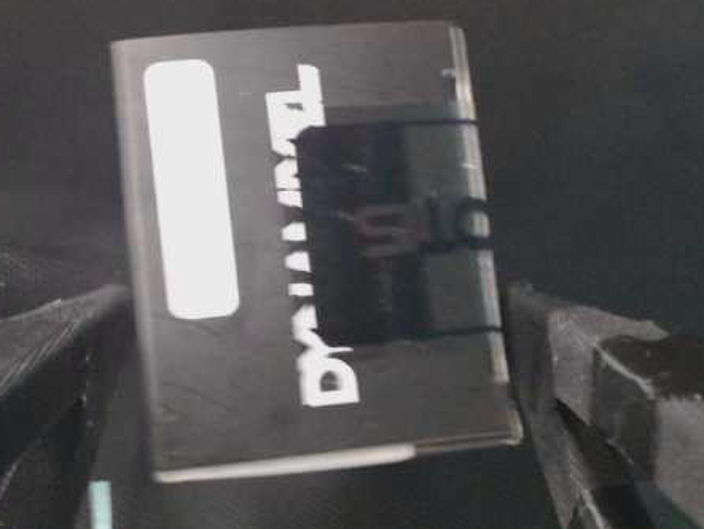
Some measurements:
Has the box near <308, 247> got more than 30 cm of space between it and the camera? No
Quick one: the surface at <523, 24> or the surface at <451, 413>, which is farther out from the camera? The surface at <523, 24>
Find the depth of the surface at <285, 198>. 13.9 cm
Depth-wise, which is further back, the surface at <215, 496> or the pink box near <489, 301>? Can't see any pink box
